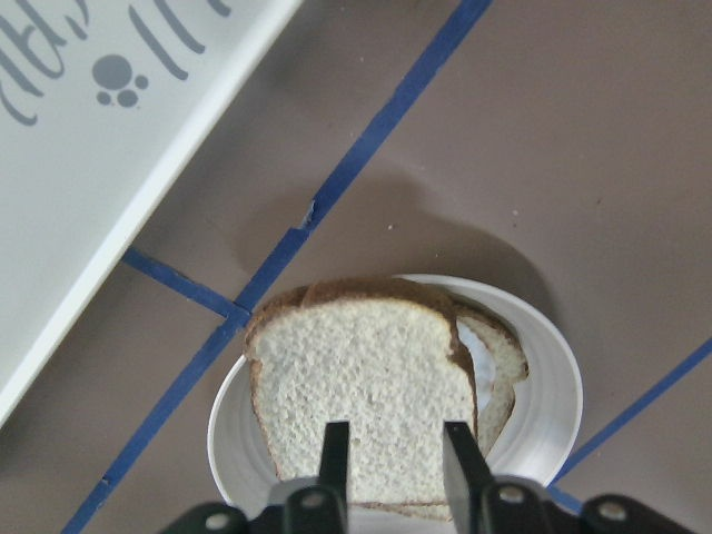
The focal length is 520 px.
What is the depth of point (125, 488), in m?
0.305
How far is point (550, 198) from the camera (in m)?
0.247
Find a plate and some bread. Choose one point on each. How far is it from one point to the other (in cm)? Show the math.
Plate: at (532, 447), depth: about 30.3 cm
Bread: at (364, 350), depth: about 21.8 cm
Gap across the image: about 12.2 cm
Depth gap = 30.3 - 21.8 = 8.5 cm
Total distance = sqrt(gap across the image^2 + depth gap^2) = sqrt(12.2^2 + 8.5^2) = 14.9 cm
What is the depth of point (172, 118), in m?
0.210
